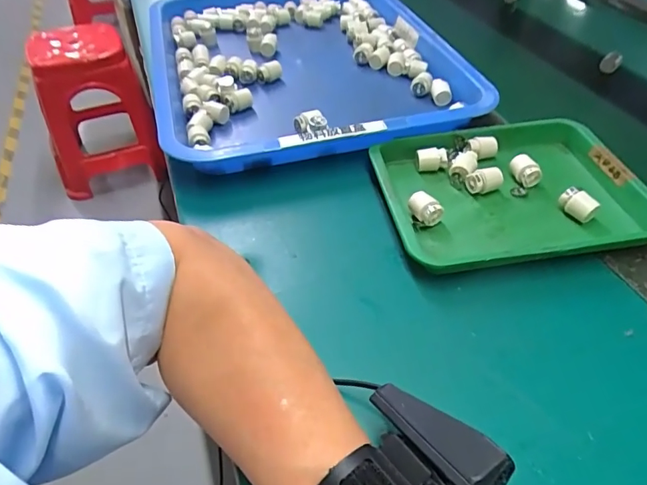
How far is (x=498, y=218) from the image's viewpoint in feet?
1.311

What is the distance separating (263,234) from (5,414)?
9.27 inches

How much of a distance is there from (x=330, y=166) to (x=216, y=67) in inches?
8.83

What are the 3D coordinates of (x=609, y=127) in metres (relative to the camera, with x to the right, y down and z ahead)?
(0.615, -0.249, 1.009)

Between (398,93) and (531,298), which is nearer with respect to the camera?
(531,298)

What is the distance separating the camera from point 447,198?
1.378ft

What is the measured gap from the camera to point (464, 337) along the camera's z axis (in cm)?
32.4

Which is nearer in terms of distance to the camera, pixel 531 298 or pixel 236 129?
pixel 531 298

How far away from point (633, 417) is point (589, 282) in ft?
0.351

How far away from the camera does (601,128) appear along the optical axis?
105.3 centimetres

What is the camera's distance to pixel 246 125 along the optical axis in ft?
1.659

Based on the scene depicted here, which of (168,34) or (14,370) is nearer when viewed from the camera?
(14,370)

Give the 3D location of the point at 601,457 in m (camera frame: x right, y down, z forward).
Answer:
(0.157, 0.121, 0.268)

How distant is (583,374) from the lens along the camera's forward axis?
0.997ft

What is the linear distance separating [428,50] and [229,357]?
0.476 meters

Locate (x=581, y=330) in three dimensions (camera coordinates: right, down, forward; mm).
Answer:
(179, 61, 329)

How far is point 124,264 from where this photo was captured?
242 mm

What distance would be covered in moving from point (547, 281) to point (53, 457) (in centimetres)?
33.8

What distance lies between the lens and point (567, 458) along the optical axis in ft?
0.876

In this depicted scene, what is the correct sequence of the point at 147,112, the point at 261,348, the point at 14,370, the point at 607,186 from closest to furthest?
the point at 14,370 < the point at 261,348 < the point at 607,186 < the point at 147,112

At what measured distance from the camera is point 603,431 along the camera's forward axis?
10.93 inches

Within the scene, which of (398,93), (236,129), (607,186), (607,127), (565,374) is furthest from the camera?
(607,127)

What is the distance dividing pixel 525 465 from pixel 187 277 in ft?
0.701
